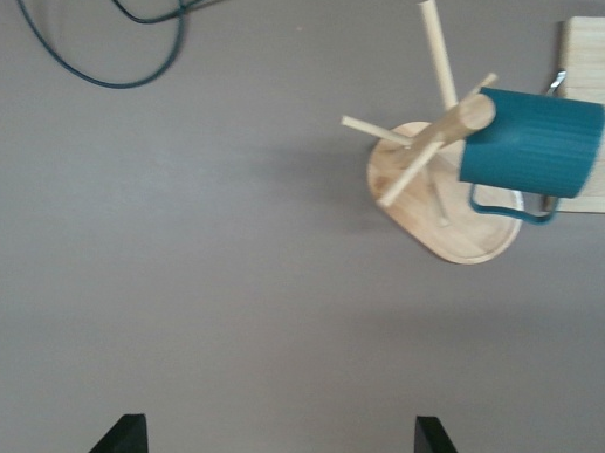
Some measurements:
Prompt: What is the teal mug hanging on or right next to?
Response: The wooden peg stand

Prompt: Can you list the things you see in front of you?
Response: Wooden peg stand, teal mug, wooden board, dark cable

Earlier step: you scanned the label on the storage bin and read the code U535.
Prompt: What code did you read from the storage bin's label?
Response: U535

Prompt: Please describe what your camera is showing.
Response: A teal mug is by a wooden stand with pegs on a grey surface, with a pale wooden board at the right edge, a dark cable at the top left and two dark gripper tips at the bottom.

Prompt: whats the distance to the cup at (531, 144) from the gripper fingers
Give it in meters.
Response: ~0.304 meters

